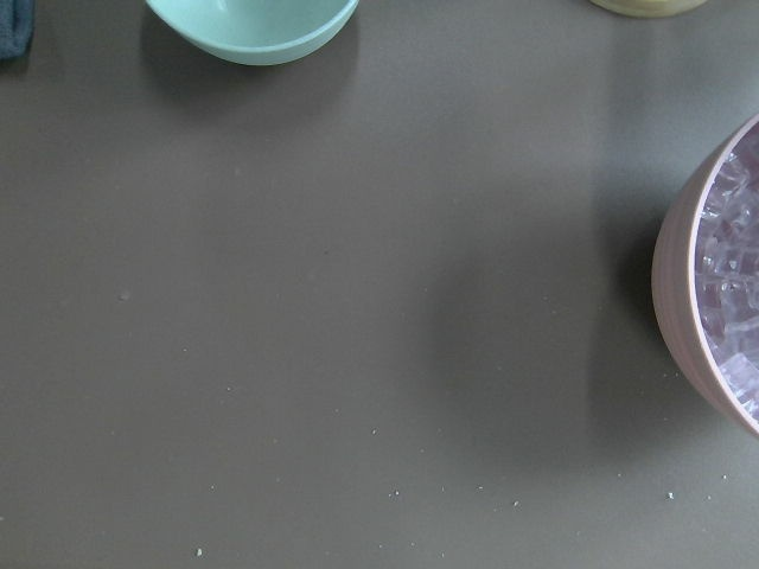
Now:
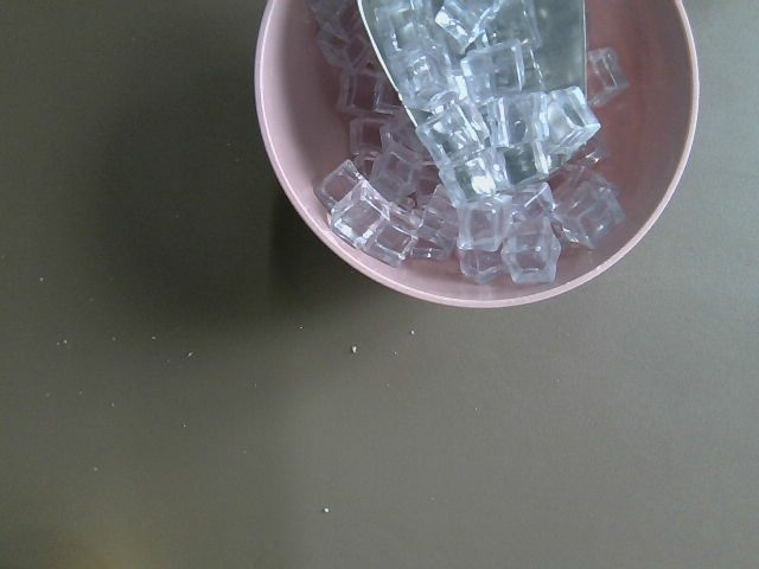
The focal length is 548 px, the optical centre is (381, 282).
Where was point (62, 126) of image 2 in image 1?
[391, 283]
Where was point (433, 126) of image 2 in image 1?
out of view
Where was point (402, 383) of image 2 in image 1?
[716, 526]
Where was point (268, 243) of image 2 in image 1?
[585, 391]
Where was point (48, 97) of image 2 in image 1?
[378, 257]
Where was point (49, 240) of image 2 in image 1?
[381, 393]
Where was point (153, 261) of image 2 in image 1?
[478, 411]
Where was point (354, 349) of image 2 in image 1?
[670, 494]
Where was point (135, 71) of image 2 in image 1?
[458, 230]
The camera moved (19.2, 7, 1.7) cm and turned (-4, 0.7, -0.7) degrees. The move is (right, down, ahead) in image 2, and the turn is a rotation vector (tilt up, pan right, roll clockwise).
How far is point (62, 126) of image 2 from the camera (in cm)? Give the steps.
In image 1: (391, 283)
Lens distortion: small
With the camera's turn undone = (391, 283) rotated by (4, -0.7, 0.7) degrees = (385, 245)
Disparity in x = 385 − 62 = 323 px
Pixels from centre = 385 − 381 = 4 px
Depth = (focal length × move right − pixels from centre × move ahead) / disparity = (548 × 19.2 − 4 × 1.7) / 323 = (10521.6 − 6.8) / 323 = 10514.8 / 323 = 32.6 cm
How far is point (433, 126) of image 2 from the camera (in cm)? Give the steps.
In image 1: out of view, so can't triangulate
Estimated depth ≈ 25.1 cm
